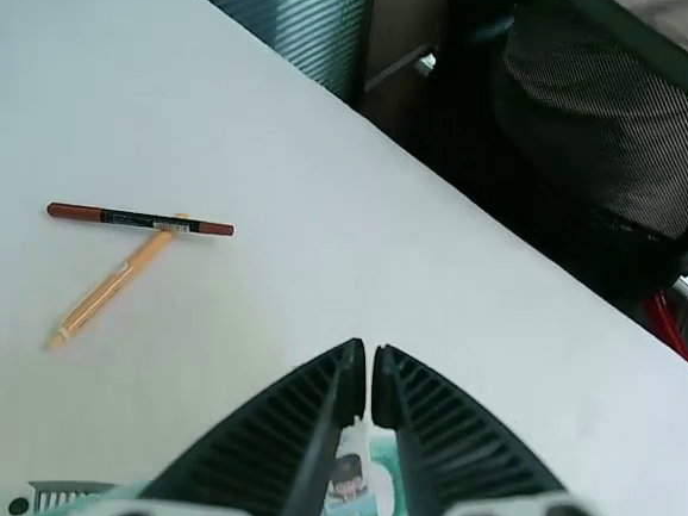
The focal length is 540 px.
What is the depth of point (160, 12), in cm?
53.2
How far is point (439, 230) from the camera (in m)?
0.497
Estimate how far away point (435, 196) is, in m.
0.515
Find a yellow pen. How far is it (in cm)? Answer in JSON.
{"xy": [113, 284], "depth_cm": 38.4}
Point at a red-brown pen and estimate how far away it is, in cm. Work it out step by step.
Location: (141, 218)
Opposite edges: (47, 208), (233, 231)
Span in pixels = sqrt((233 - 47)^2 + (231 - 208)^2) = 187 px
True span ≈ 13.3 cm
Depth = focal length * true span / span in pixels = 540 * 13.3 / 187 = 38.4 cm
